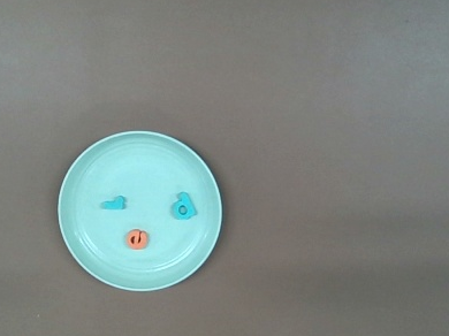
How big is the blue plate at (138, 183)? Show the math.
Actual span ≈ 19.9 cm
Edge pixels: (58, 211), (221, 211)
Apparent span = 221 − 58 = 163 px
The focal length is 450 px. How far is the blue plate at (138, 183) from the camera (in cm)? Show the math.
Distance from the camera = focal length × actual span / apparent span = 450 × 19.9 / 163 = 54.9 cm
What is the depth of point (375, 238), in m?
0.56
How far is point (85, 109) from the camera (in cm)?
54.6
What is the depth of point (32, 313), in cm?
59.3
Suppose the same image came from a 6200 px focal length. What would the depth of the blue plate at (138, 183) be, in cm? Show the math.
Distance from the camera = focal length × actual span / apparent span = 6200 × 19.9 / 163 = 756.9 cm
